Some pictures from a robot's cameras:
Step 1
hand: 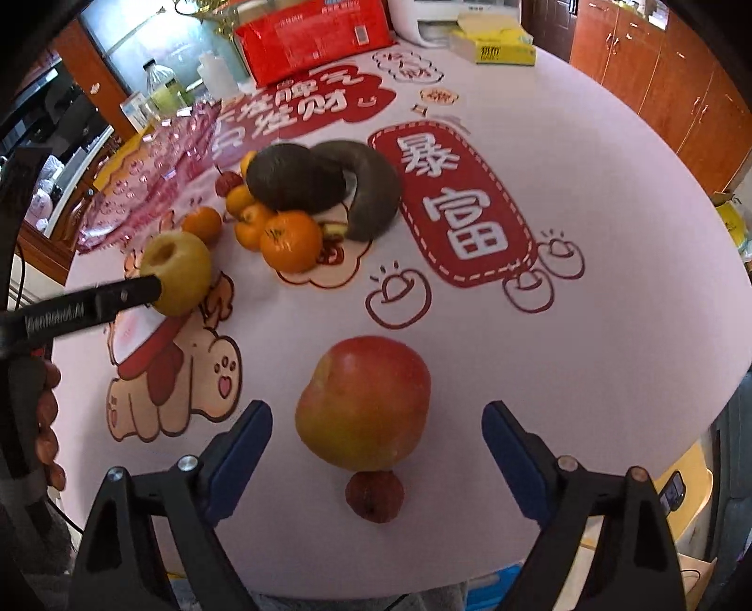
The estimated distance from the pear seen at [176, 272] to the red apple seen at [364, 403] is 17 cm.
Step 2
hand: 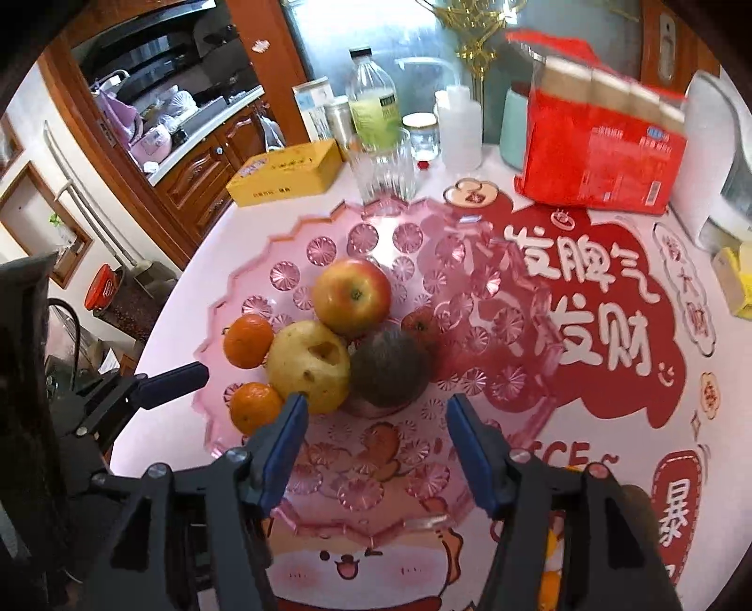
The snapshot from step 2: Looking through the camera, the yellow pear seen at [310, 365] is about 19 cm away.
